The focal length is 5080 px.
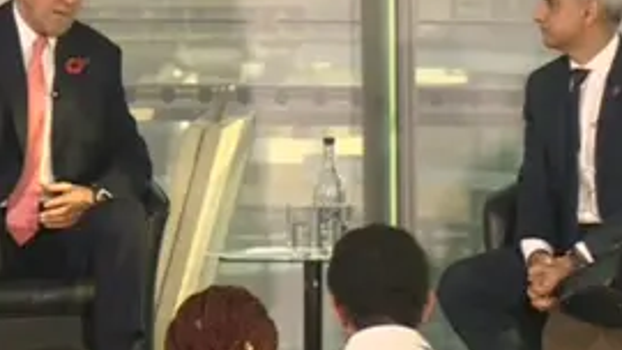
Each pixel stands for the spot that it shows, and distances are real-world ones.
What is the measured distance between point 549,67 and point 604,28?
28 centimetres

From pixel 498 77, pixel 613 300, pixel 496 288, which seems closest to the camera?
pixel 613 300

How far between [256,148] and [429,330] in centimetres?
83

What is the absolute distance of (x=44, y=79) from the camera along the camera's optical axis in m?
12.5

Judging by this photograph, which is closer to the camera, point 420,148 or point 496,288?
point 496,288

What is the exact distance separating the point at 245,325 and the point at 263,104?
779 centimetres

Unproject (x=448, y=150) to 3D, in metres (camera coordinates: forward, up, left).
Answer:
(16.29, 0.08, -0.44)

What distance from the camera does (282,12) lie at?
1614 cm

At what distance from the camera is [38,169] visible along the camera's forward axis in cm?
1245

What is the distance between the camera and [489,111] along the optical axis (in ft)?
52.9

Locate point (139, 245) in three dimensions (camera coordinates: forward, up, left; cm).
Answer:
(1228, -17, 41)

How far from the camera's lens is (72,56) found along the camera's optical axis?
41.3ft

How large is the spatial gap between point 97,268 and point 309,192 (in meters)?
4.03

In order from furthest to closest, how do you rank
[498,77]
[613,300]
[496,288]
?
[498,77] > [496,288] > [613,300]

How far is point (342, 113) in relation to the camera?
642 inches

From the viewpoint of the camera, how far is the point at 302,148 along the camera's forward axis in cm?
1630

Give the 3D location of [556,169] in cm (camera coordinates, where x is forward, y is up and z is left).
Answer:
(1251, 1, -60)

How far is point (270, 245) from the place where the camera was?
15.5 m

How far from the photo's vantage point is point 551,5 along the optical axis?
12356 millimetres

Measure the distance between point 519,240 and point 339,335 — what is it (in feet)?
13.1

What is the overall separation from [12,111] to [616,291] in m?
2.49

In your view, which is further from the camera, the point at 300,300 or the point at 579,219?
the point at 300,300

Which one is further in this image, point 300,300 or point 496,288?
point 300,300
